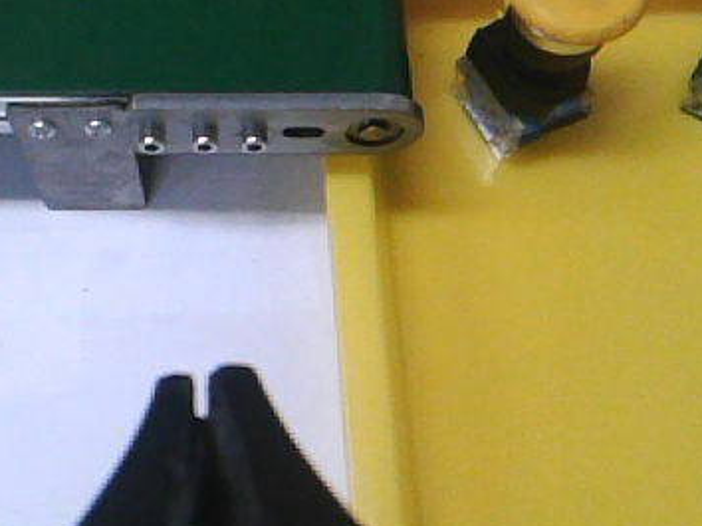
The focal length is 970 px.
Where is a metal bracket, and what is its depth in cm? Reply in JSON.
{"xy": [78, 145], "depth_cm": 28.5}
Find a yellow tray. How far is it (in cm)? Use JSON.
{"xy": [589, 324], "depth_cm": 30.3}
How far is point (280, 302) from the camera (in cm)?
31.4
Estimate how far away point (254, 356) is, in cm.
30.7
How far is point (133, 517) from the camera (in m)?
0.082
